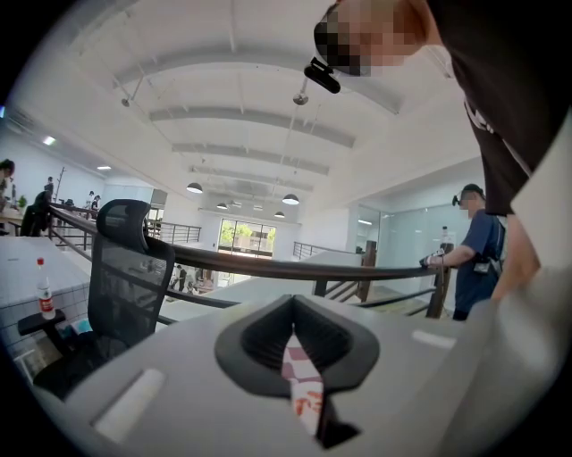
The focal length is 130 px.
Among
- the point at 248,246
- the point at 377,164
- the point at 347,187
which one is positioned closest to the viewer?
the point at 377,164

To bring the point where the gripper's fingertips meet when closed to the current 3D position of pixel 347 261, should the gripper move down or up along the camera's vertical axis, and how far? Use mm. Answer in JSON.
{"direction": "down", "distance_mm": 528}

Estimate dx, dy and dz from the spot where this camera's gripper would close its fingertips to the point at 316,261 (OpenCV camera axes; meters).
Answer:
(0.445, 0.473, 2.028)

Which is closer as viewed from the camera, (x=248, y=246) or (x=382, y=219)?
(x=382, y=219)

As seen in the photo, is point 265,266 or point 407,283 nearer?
point 265,266

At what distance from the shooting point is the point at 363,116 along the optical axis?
2025 millimetres

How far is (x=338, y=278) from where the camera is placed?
0.61 meters

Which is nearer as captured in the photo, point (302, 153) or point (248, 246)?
point (302, 153)

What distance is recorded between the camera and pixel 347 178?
327.2cm

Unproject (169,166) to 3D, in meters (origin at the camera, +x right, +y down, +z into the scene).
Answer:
(-3.936, -2.062, 3.356)

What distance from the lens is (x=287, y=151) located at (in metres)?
3.62

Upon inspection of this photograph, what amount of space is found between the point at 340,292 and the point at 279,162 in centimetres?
381.3

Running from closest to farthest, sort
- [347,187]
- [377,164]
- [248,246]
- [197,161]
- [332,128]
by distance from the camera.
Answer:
[377,164], [332,128], [347,187], [197,161], [248,246]

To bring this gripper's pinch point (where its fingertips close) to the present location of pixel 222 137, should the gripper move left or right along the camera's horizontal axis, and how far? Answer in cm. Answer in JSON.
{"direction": "left", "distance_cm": 187.4}

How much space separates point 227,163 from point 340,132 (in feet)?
12.53

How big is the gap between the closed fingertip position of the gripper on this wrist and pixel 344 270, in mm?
605

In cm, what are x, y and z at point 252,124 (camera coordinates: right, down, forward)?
(-82.0, -235.5, 254.4)

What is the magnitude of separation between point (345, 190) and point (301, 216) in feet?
10.16

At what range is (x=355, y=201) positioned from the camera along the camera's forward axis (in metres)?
3.00

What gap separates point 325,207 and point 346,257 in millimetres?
2395

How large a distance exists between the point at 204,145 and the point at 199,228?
3.32 metres

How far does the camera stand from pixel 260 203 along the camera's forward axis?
19.832 feet

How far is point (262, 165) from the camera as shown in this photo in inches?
171.43

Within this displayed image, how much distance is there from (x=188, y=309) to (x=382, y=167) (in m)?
3.86

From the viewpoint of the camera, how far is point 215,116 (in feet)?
7.42

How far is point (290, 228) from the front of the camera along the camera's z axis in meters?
6.04

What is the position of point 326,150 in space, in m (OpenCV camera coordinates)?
(1.035, -2.161, 3.338)
